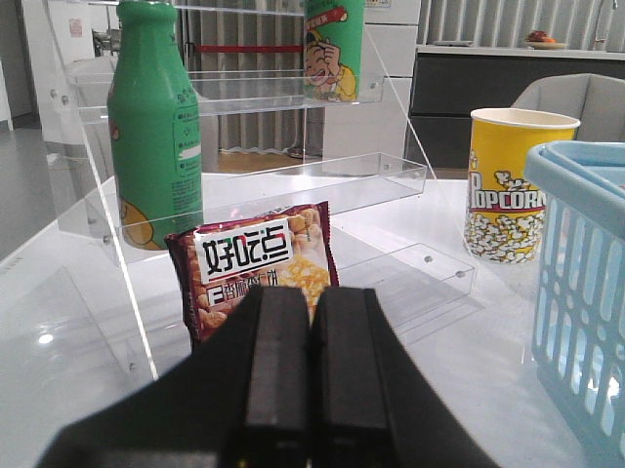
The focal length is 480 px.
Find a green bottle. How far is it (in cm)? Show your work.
Position in the image: (154, 128)
Endpoints: (108, 127), (199, 121)
Size in the image = sqrt((199 - 108)^2 + (127 - 121)^2) = 91 px
Actual size ≈ 6.5 cm
Distance from the camera = focal length * actual size / size in the image = 480 * 6.5 / 91 = 34.3 cm
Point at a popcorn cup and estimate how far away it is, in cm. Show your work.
Position in the image: (515, 185)
Endpoints: (516, 263), (525, 109)
Size in the image = sqrt((525 - 516)^2 + (263 - 109)^2) = 154 px
Actual size ≈ 19.6 cm
Distance from the camera = focal length * actual size / size in the image = 480 * 19.6 / 154 = 61.1 cm
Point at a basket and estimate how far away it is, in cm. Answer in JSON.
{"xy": [575, 185], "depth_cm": 29.5}
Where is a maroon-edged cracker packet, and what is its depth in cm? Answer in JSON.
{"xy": [259, 262], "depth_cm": 37.0}
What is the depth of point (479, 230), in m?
0.605
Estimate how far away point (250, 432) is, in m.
0.070
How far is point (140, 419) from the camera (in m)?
0.065
